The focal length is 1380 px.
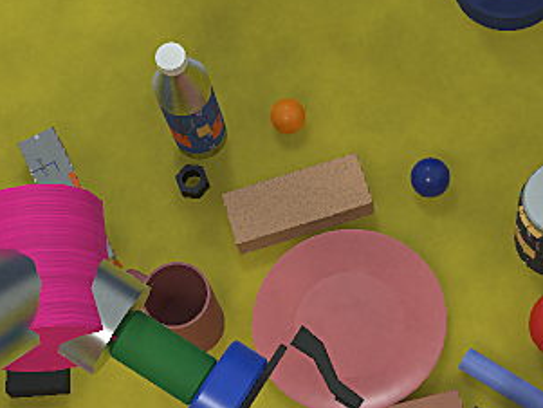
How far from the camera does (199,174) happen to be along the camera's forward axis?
4.968 feet

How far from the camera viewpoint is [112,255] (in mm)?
1462

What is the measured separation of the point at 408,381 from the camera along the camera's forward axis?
4.575ft

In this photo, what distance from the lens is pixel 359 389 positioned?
1403 millimetres

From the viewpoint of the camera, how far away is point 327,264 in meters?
1.46

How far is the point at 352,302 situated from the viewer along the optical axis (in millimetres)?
1446
